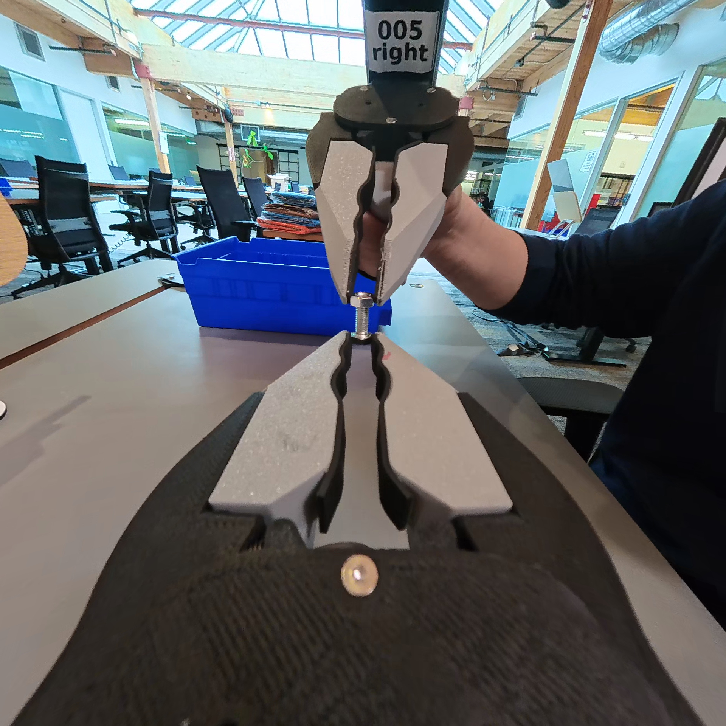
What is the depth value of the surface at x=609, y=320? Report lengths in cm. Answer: 34.0 cm
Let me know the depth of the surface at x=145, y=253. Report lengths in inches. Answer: 139.2 in
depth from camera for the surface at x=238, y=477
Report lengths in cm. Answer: 7.0 cm
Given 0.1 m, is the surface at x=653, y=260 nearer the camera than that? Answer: No
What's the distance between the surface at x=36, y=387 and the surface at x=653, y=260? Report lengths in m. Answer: 0.620 m
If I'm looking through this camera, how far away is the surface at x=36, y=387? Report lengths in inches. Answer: 11.9 in
